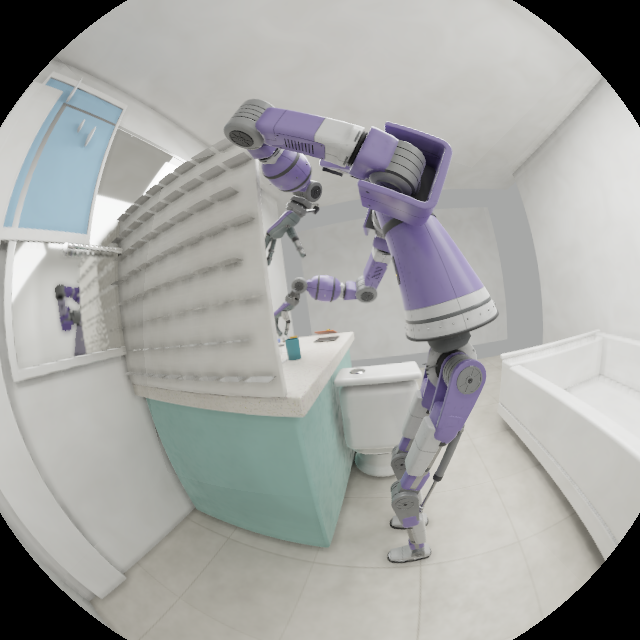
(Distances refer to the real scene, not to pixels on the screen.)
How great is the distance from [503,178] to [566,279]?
1.677 m

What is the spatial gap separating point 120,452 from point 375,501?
128.4cm

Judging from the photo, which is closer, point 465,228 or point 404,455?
point 404,455

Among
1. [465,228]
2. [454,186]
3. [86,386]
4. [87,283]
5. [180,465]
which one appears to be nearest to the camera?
[86,386]

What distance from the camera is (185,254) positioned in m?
0.588

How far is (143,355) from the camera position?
0.698m

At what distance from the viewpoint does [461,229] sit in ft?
10.844

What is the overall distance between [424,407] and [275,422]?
17.98 inches

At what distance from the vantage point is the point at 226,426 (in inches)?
26.14

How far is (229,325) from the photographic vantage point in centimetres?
56.2

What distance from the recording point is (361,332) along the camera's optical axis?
397.5 centimetres

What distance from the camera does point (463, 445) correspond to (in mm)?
1153

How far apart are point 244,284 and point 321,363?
1.456 ft

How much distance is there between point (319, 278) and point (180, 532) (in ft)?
5.014

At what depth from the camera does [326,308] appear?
13.447 feet

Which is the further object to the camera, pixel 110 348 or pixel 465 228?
pixel 465 228

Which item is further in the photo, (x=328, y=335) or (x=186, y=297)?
(x=328, y=335)

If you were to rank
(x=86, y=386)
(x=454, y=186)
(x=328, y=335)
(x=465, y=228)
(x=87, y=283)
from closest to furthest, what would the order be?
1. (x=86, y=386)
2. (x=87, y=283)
3. (x=328, y=335)
4. (x=454, y=186)
5. (x=465, y=228)

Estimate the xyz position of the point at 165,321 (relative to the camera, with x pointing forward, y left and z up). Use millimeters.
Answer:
(636, 521, -5)

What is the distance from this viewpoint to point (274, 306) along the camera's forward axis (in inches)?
93.42

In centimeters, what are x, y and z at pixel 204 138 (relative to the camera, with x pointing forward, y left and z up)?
(121.9, 92.5, 145.4)

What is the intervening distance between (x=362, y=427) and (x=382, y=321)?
3.107m

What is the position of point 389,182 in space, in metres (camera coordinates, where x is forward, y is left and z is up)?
(0.331, -0.122, 0.241)
